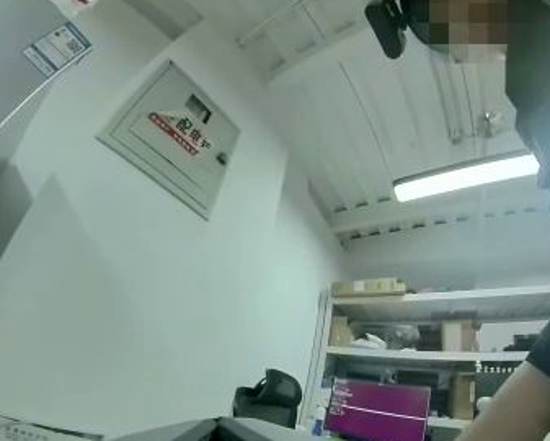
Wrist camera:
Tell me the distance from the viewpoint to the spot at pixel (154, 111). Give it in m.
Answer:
0.84m.
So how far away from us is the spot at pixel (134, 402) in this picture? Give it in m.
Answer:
0.49m.
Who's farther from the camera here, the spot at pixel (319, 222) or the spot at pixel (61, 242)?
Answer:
The spot at pixel (319, 222).
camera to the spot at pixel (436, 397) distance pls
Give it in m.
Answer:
1.56m.
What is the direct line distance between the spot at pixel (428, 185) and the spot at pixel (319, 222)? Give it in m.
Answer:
1.03m.
